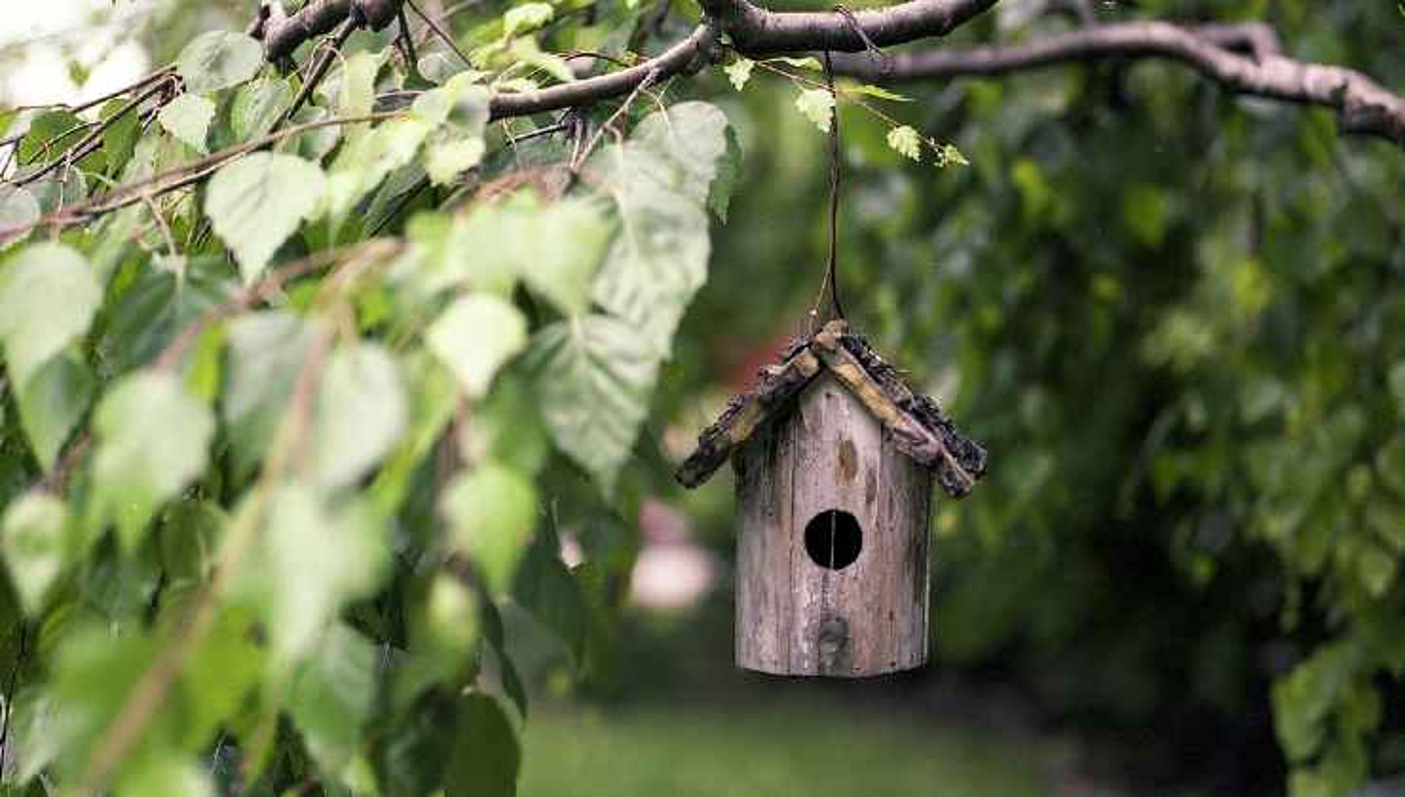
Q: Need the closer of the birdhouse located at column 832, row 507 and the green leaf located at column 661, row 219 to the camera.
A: The green leaf
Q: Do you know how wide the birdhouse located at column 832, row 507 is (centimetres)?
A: 17.5 centimetres
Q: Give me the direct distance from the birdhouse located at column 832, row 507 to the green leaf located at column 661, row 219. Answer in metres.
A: 0.318 metres
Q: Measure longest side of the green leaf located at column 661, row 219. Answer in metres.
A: 0.089 metres
